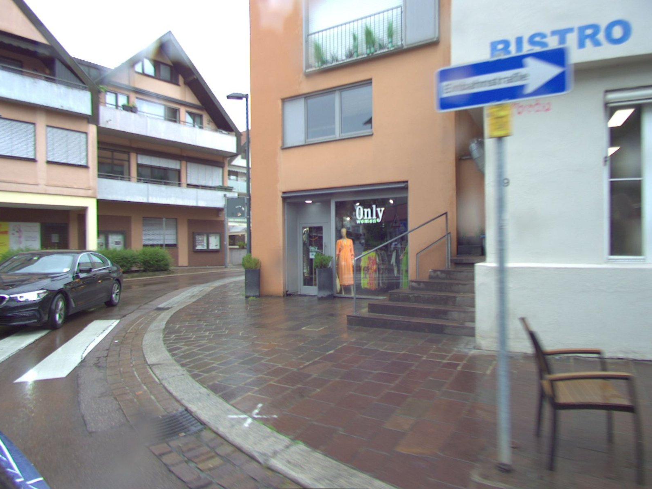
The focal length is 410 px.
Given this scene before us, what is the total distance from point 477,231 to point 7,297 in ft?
31.3

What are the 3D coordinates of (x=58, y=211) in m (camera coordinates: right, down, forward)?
(-13.27, -1.59, 20.10)

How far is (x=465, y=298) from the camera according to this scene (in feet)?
21.4

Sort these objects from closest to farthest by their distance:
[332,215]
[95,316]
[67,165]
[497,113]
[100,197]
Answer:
[497,113] < [95,316] < [332,215] < [67,165] < [100,197]

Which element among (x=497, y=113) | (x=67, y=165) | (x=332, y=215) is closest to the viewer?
(x=497, y=113)

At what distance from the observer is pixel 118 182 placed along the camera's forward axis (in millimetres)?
24417

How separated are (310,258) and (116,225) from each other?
49.3 feet

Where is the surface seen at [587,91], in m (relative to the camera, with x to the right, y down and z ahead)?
(1.51, -0.86, 2.36)

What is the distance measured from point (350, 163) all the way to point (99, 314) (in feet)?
23.1

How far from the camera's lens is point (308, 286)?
1245 cm

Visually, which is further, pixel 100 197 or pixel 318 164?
pixel 100 197

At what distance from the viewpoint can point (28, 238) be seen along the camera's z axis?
19.3 metres

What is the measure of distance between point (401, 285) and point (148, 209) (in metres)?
17.2

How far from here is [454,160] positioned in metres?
9.19

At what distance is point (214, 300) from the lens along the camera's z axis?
1136 centimetres

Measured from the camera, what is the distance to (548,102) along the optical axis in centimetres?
246

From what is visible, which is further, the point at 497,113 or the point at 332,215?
the point at 332,215

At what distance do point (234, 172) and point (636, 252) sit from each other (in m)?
38.3

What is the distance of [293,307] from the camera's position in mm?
11913

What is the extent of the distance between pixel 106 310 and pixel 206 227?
16637 mm

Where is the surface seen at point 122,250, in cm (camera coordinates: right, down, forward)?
(-1127, 33, 2255)

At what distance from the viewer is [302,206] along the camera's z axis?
12106 mm

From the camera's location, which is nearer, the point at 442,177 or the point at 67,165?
the point at 442,177
